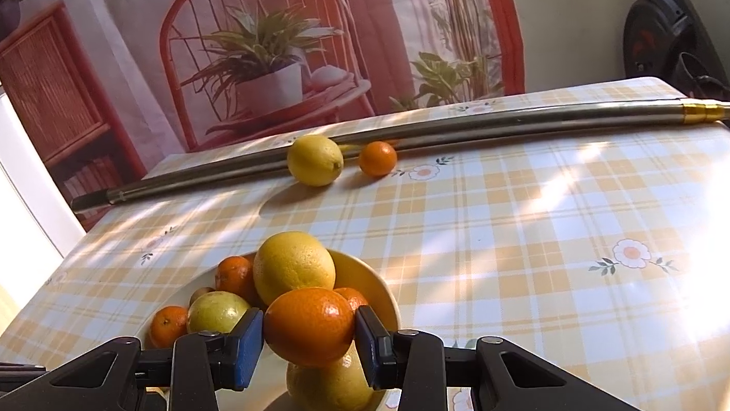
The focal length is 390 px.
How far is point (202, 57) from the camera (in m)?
0.71
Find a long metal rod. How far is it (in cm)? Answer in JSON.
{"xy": [557, 119], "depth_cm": 33.6}
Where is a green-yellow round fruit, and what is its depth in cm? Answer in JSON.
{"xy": [216, 310], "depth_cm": 23.9}
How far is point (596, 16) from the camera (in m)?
0.96
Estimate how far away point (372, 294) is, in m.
0.24
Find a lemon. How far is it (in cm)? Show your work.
Position in the image: (313, 159)
Edges: (287, 160), (343, 160)
Size in the image = 343 - 287 = 56 px
Real size ~ 6.0 cm
Distance = focal length * real size / size in the image = 390 * 6.0 / 56 = 41.8 cm
